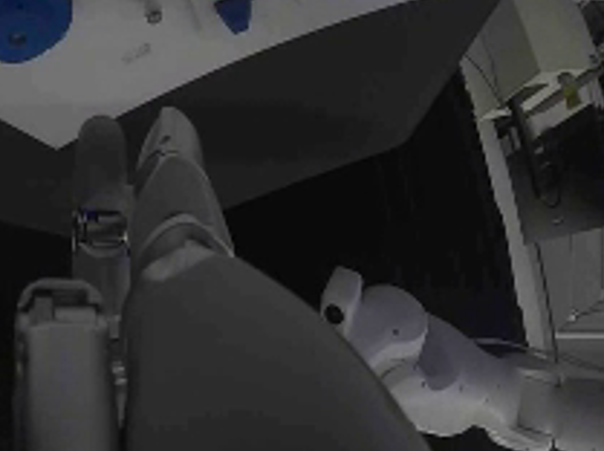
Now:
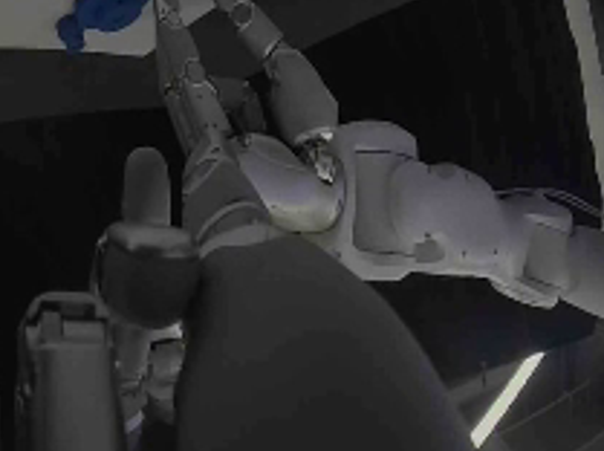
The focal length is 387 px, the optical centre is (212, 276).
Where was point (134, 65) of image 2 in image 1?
[42, 164]
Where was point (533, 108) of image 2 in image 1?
[461, 281]
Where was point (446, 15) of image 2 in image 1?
[377, 193]
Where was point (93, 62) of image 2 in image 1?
out of view
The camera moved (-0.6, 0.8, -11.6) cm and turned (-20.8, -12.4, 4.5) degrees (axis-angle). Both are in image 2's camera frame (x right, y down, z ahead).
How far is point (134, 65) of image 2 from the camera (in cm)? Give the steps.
In image 1: (42, 164)
Lens distortion: too large to triangulate
Depth by eye ~ 43.0 cm
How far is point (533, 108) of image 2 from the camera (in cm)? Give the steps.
In image 1: (461, 281)
Lens distortion: too large to triangulate
Depth by eye ~ 107.8 cm
